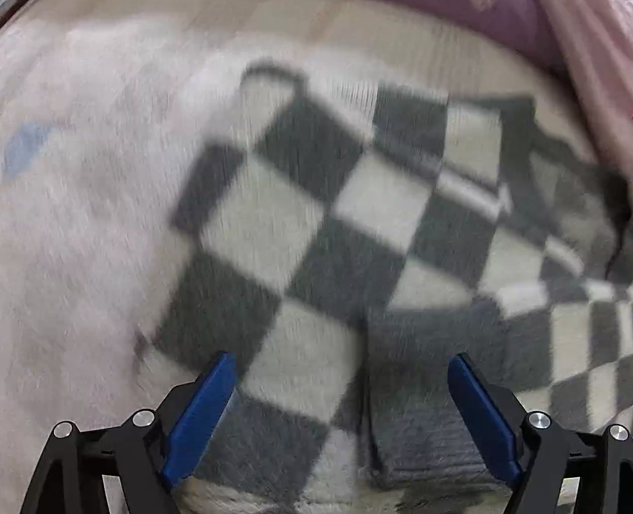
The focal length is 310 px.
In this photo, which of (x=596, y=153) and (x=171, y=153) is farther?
(x=596, y=153)

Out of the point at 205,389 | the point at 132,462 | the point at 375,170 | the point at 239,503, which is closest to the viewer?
the point at 132,462

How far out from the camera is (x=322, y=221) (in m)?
0.154

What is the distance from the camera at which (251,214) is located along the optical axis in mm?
142

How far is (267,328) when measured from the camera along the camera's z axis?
0.137m

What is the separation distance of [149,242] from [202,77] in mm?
133

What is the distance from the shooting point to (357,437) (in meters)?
0.132

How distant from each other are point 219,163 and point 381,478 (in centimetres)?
17.3

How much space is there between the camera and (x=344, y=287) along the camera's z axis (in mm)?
149

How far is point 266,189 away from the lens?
146 mm

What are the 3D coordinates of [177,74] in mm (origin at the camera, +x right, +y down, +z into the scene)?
(-112, -144, 198)

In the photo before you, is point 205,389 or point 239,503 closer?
point 205,389

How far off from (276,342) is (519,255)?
161 millimetres

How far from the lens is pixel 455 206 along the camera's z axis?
174 millimetres

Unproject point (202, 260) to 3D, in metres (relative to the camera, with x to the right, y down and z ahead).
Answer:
(-0.051, 0.001, 0.133)

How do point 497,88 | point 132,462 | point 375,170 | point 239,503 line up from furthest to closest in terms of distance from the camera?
point 497,88, point 375,170, point 239,503, point 132,462

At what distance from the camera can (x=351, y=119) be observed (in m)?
0.169

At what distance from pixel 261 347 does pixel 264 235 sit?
0.167 ft

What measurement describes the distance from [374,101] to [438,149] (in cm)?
5.2

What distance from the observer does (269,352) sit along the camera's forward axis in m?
0.136

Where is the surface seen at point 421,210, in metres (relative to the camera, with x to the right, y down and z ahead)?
(0.058, -0.026, 0.167)

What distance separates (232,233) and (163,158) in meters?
0.091
